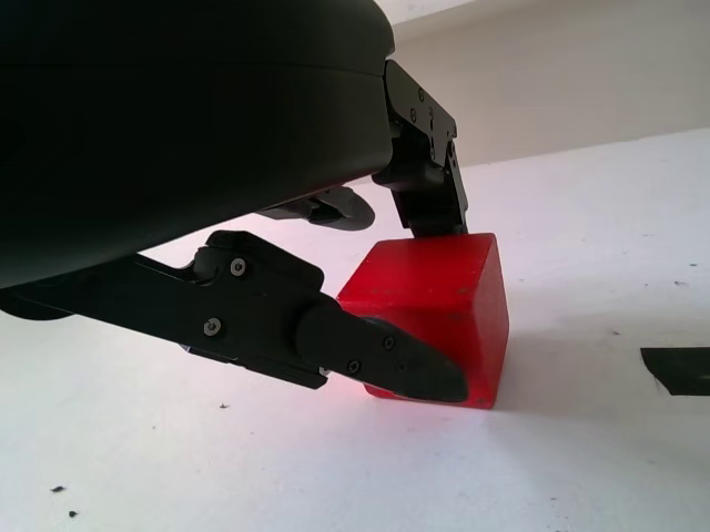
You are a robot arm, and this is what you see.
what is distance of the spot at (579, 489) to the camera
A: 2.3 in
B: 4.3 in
B
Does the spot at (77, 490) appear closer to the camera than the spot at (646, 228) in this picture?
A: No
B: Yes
B
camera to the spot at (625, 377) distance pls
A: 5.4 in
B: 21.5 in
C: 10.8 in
A
